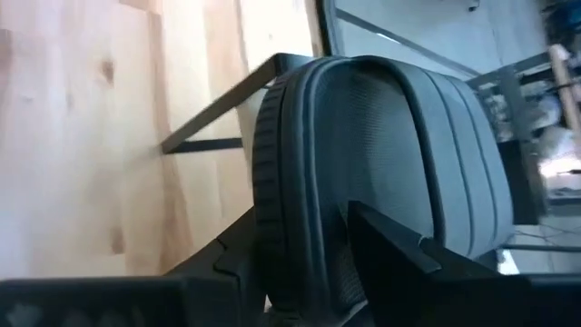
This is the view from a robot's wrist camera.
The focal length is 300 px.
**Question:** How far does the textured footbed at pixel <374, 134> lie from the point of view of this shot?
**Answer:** 11.1 cm or so.

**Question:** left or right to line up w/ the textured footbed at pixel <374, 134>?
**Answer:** I'd say right.

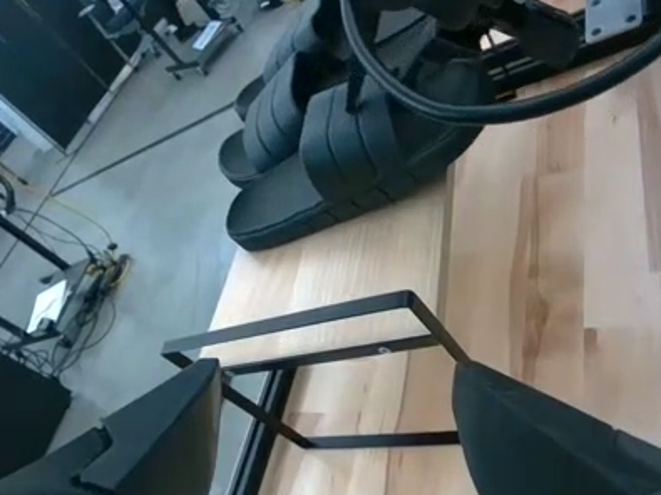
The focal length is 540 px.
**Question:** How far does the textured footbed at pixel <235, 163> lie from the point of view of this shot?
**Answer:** 51.3 cm or so.

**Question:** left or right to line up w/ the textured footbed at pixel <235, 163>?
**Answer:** I'd say left.

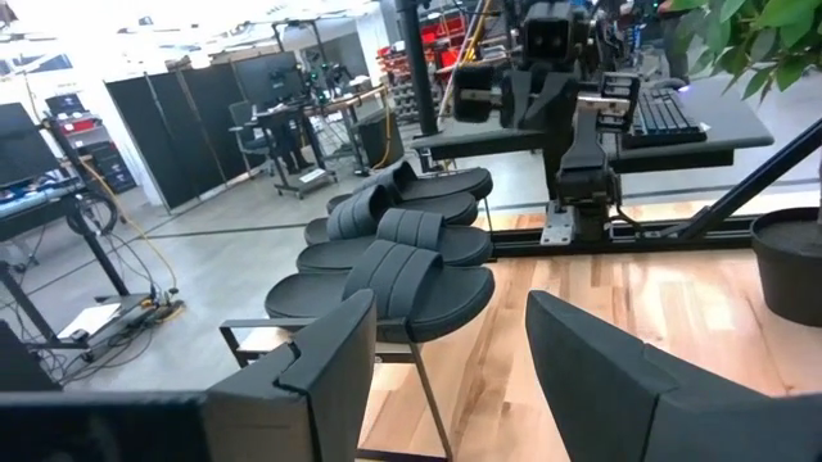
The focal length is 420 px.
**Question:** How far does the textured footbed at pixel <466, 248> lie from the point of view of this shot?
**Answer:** 44.7 cm or so.

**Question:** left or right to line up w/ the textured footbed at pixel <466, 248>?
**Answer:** I'd say right.

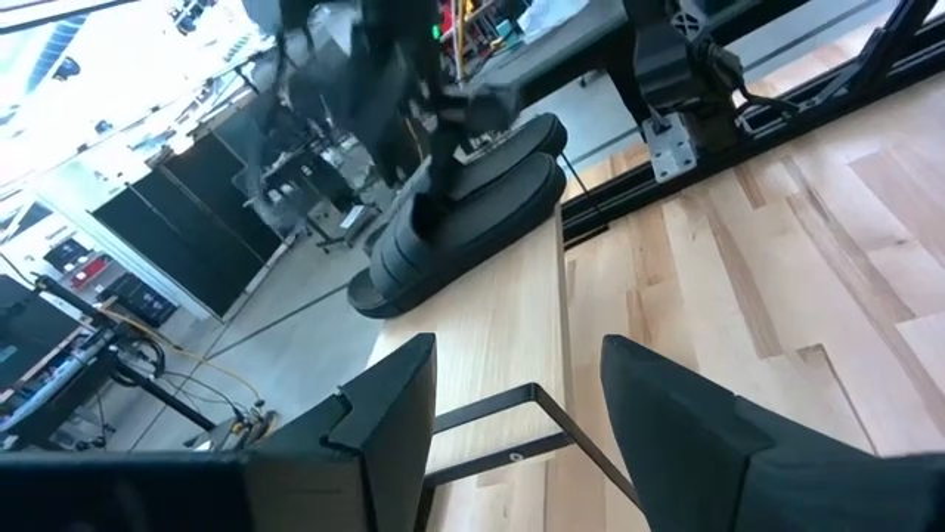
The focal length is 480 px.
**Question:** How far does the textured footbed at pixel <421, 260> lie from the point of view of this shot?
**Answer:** 42.6 cm or so.

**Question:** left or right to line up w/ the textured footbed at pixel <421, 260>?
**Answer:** I'd say left.

